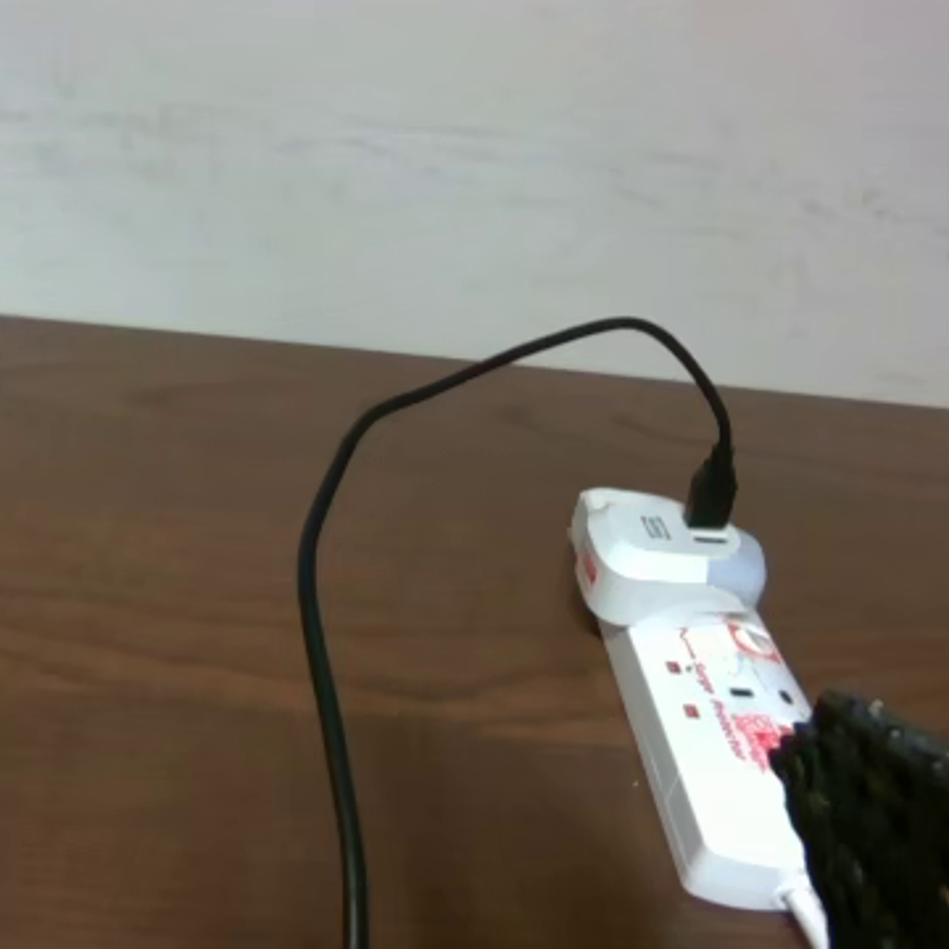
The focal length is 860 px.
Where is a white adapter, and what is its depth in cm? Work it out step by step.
Pixel: (668, 578)
Edges: (635, 737), (799, 688)
Apparent size = √((799 − 635)² + (737 − 688)²) = 171 px
Physical size ≈ 6.8 cm
Depth = focal length × physical size ÷ apparent size = 860 × 6.8 ÷ 171 = 34.2 cm
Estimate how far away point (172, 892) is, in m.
0.259
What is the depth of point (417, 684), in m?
0.342
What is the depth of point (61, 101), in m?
0.549
